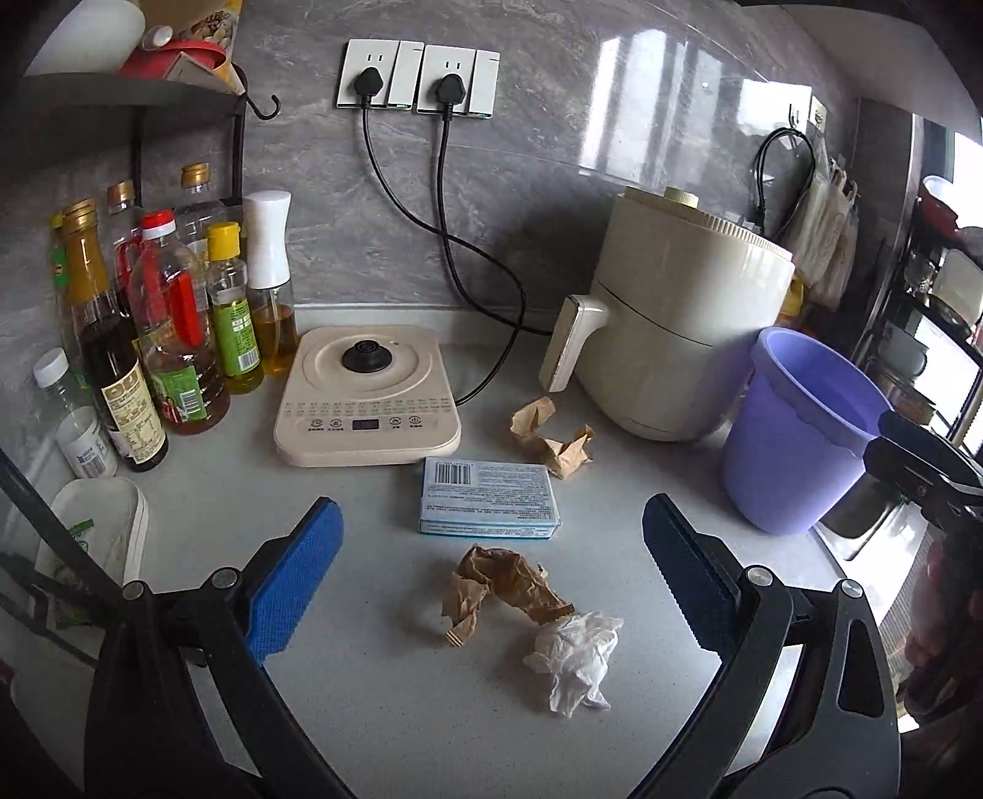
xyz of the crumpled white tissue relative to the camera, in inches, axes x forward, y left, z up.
(7.4, -2.0, -6.3)
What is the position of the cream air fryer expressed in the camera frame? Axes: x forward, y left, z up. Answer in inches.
(12.5, -7.1, 2.7)
